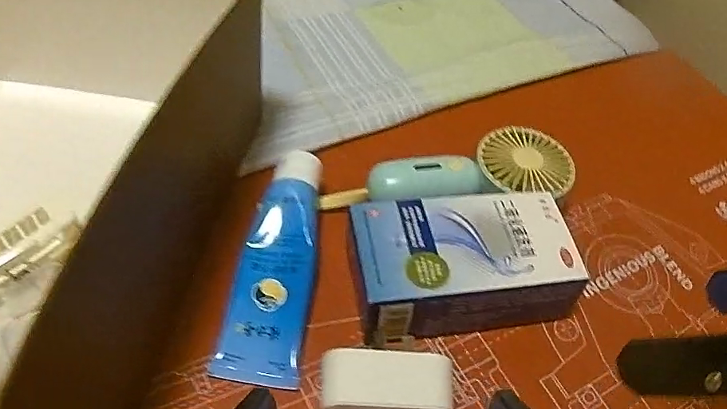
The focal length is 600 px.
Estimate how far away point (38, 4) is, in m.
0.34
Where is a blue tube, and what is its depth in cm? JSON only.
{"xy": [271, 285], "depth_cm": 31.4}
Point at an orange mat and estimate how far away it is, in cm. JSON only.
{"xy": [702, 197], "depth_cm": 40.9}
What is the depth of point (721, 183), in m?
0.42
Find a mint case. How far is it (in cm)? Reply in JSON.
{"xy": [427, 175], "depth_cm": 34.6}
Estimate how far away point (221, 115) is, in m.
0.31
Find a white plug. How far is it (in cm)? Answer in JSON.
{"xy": [385, 407], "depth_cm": 24.4}
